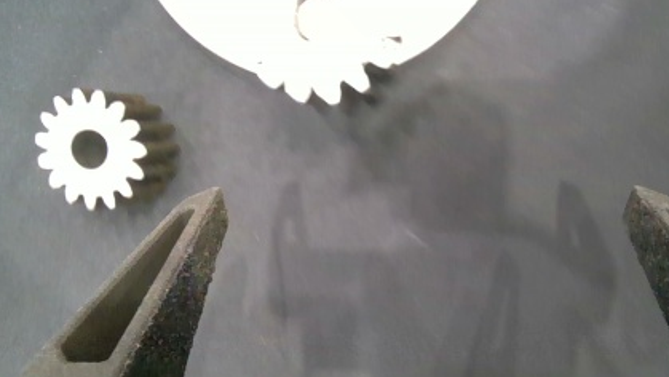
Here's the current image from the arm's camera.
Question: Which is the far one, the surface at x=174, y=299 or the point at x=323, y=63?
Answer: point at x=323, y=63

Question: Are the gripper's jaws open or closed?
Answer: The gripper's jaws are open, with a wide gap between them.

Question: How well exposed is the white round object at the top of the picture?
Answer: It is overexposed, so most of its surface detail is washed out.

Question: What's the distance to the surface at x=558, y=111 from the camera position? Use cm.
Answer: 18.2

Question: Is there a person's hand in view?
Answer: No, there isn't.

